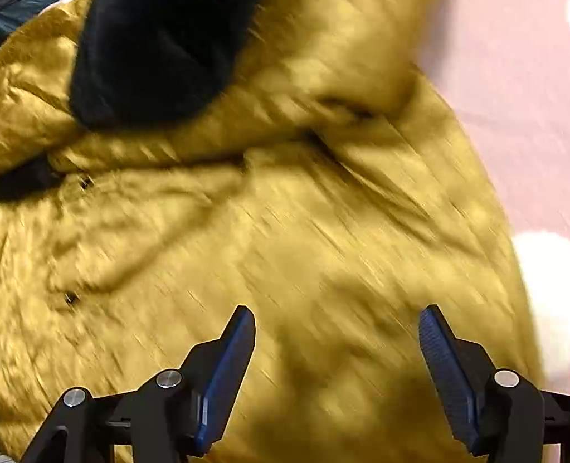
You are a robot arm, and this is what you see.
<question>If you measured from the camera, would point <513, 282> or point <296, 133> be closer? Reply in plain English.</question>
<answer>The nearer one is point <513, 282>.</answer>
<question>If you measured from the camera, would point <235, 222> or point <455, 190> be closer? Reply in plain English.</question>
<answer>The nearer one is point <455, 190>.</answer>
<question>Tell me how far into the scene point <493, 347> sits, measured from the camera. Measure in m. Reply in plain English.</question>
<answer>Approximately 0.110 meters.</answer>
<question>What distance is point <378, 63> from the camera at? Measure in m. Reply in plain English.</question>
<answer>About 0.128 meters from the camera.</answer>
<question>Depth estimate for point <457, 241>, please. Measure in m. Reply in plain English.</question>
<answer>0.124 meters from the camera.</answer>
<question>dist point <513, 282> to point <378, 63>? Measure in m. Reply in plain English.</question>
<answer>Looks like 0.108 meters.</answer>
